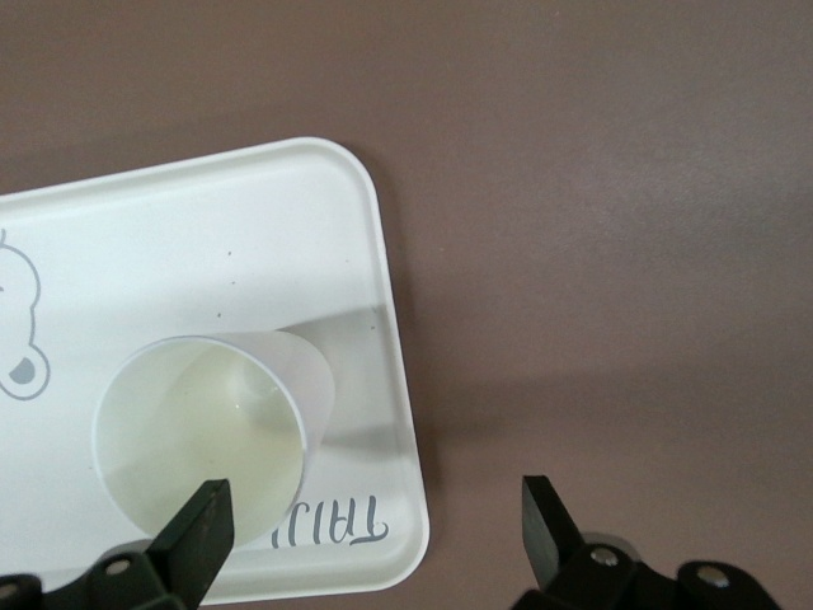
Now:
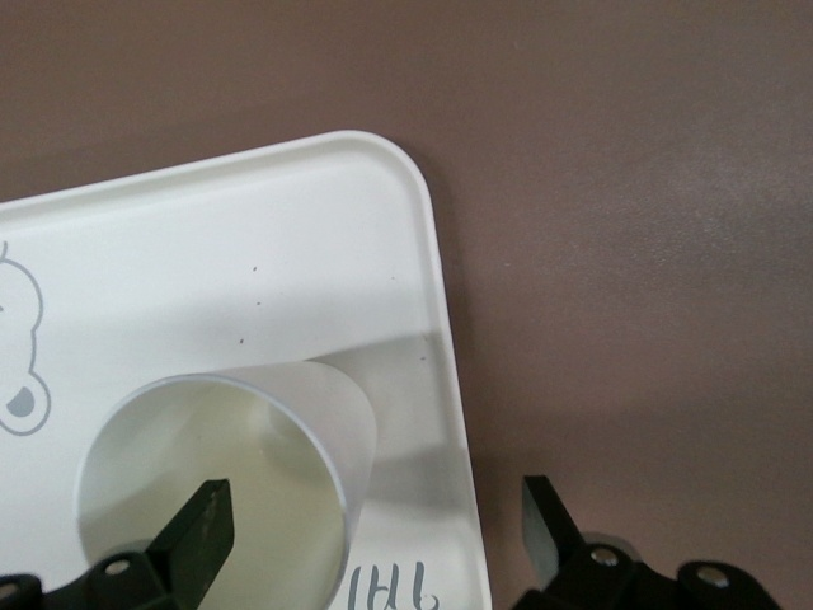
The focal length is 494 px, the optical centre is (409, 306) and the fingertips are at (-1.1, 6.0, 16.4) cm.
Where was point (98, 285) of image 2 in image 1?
[90, 267]
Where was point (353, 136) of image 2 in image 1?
[310, 142]
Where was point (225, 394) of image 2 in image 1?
[207, 358]
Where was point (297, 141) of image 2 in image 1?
[262, 146]
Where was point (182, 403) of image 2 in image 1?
[172, 364]
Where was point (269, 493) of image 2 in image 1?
[245, 440]
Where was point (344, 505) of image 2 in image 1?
[305, 450]
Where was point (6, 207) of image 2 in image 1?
[5, 200]
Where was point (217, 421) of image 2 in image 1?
[201, 380]
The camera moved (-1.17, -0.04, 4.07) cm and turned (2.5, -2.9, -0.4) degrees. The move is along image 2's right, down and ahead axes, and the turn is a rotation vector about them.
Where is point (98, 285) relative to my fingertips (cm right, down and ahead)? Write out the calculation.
In image 1: (90, 267)
Lens distortion: small
Corrected for the turn = (90, 267) rotated by (-2.5, 2.9, 0.4) degrees = (125, 287)
Disparity in x = 125 − 98 = 27 px
Pixels from centre = 125 − 409 = -284 px
Depth = (focal length × move right − pixels from centre × move ahead) / disparity = (494 × (-1.17) − (-284) × 4.07) / 27 = (-577.98 − (-1155.88)) / 27 = 577.9 / 27 = 21.4 cm
Right of the camera ≈ -13.7 cm
Down from the camera ≈ -1.0 cm
From the fingertips = (right, down, depth) − fingertips = (-13.7, -1.0, 21.4) − (-1.1, 6.0, 16.4) = (-12.6, -7.0, 5.0) cm
Is that point where the fingertips would close? no
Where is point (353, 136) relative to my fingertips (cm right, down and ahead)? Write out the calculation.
In image 1: (310, 142)
Lens distortion: small
Corrected for the turn = (310, 142) rotated by (-2.5, 2.9, 0.4) degrees = (338, 166)
Disparity in y = 166 − 136 = 30 px
Pixels from centre = 166 − 306 = -140 px
Depth = (focal length × move down − pixels from centre × move ahead) / disparity = (494 × (-0.04) − (-140) × 4.07) / 30 = (-19.76 − (-569.8)) / 30 = 550.04 / 30 = 18.3 cm
Right of the camera = (x − centre x) × depth / focal length = (353 − 409) × 18.3 / 494 = -2.1 cm
Down from the camera = (y − centre y) × depth / focal length = (136 − 306) × 18.3 / 494 = -6.3 cm
From the fingertips = (right, down, depth) − fingertips = (-2.1, -6.3, 18.3) − (-1.1, 6.0, 16.4) = (-1.0, -12.3, 1.9) cm
Is that point where the fingertips would close? no
